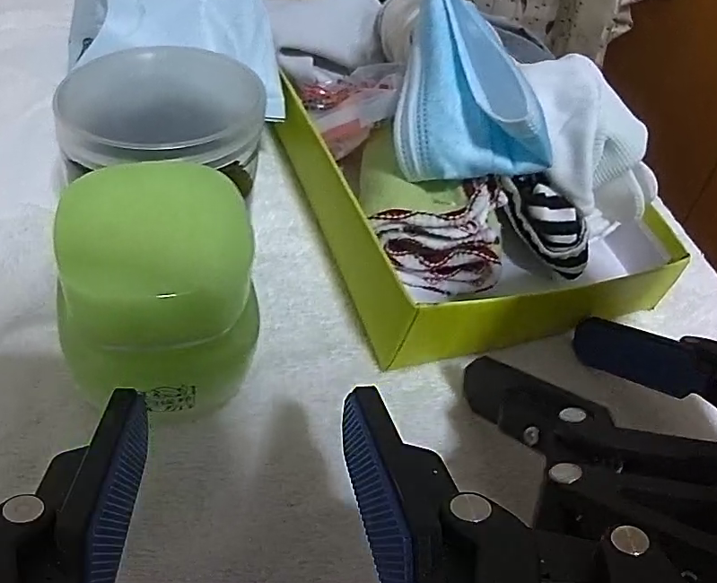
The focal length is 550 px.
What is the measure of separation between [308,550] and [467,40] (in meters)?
0.17

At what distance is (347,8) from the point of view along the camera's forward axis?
26.3cm

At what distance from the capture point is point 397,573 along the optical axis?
0.08 m

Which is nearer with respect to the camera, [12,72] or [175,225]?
[175,225]

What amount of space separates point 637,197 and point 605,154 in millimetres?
26

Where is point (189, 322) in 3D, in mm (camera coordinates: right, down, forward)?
(-37, 7, 119)

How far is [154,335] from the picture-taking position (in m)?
0.12

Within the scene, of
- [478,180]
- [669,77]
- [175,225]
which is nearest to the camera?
[175,225]

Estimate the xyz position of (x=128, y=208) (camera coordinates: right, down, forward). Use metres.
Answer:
(-0.054, -0.019, 0.121)

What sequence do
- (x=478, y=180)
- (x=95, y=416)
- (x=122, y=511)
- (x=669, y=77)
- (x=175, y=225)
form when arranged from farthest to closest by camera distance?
(x=669, y=77) → (x=478, y=180) → (x=95, y=416) → (x=175, y=225) → (x=122, y=511)

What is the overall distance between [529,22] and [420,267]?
96.8cm

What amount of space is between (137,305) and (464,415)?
114mm

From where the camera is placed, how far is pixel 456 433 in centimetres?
17.4

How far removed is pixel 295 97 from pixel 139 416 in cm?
15.7

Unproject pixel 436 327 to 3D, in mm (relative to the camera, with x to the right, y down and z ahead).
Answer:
(24, 11, 168)

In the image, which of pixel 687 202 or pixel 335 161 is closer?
pixel 335 161

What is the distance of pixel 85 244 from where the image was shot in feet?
0.37

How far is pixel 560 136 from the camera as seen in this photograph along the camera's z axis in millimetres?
215

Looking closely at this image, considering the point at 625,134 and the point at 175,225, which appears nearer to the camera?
the point at 175,225

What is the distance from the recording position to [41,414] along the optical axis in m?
0.14

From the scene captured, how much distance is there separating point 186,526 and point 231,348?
0.05 metres

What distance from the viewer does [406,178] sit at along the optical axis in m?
0.20

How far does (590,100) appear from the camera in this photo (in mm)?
208
